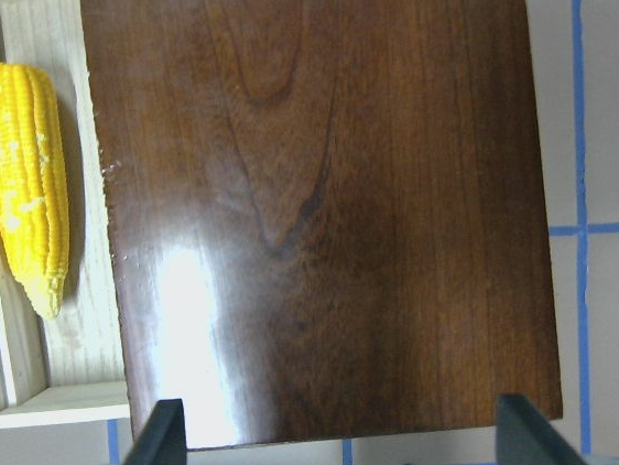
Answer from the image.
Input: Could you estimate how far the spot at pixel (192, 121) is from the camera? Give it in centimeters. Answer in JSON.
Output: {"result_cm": 30.0}
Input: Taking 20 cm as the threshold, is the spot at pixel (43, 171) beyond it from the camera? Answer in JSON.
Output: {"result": true}
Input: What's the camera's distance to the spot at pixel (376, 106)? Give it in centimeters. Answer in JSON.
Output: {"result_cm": 29.8}
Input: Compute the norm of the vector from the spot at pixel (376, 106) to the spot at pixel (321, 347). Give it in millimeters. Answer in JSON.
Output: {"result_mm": 147}
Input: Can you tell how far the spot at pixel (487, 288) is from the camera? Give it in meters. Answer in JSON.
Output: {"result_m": 0.307}
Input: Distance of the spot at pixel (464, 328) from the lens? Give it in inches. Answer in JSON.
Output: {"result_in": 12.2}
